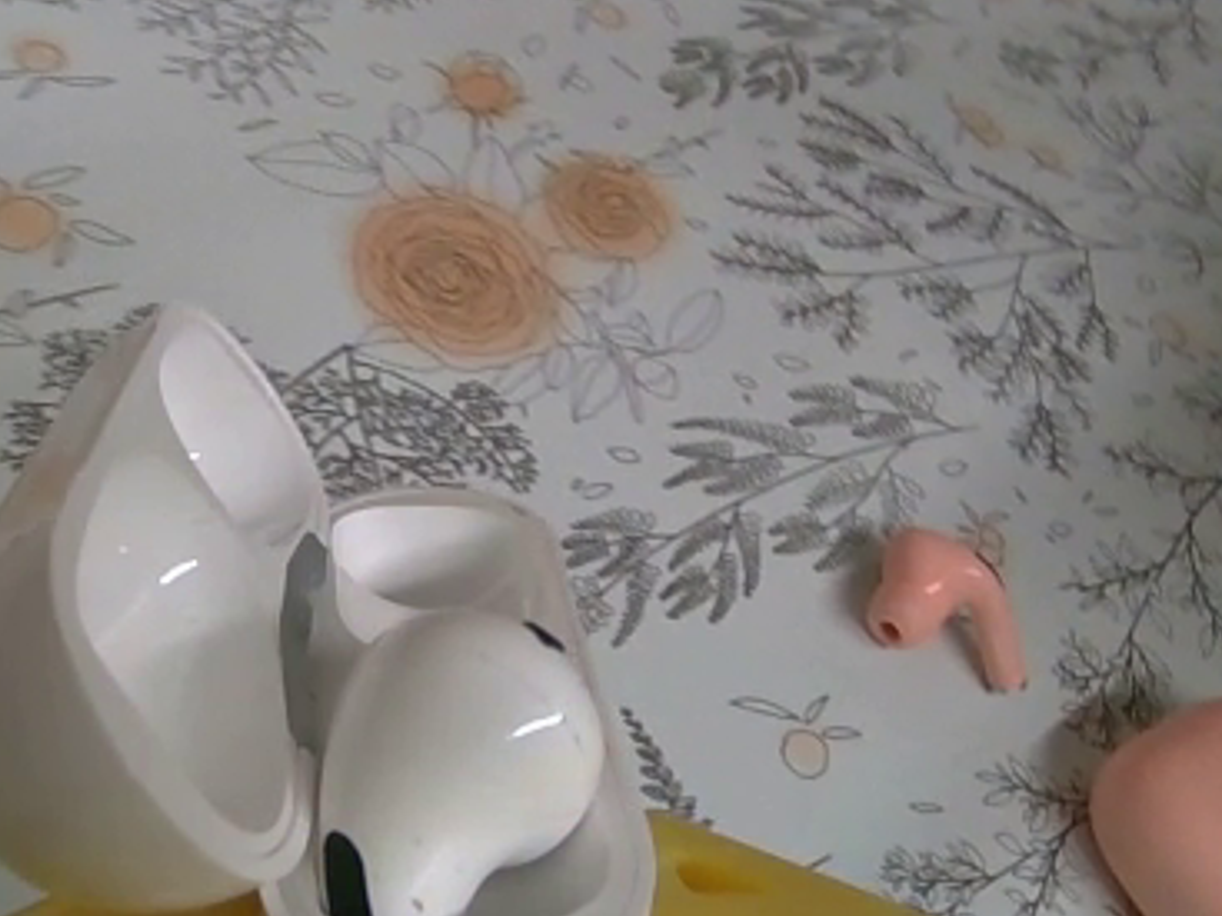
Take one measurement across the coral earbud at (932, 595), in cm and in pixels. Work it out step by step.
True size ~ 2.5 cm
Endpoints: (881, 575), (1013, 629)
Size in pixels = sqrt((1013 - 881)**2 + (629 - 575)**2) = 143 px
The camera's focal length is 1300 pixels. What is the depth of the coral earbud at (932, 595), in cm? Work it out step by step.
Depth = focal length * true size / size in pixels = 1300 * 2.5 / 143 = 22.7 cm
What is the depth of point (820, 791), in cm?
20.2
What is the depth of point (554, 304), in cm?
24.6
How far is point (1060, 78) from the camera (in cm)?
34.8
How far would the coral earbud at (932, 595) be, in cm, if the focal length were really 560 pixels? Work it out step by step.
Depth = focal length * true size / size in pixels = 560 * 2.5 / 143 = 9.8 cm
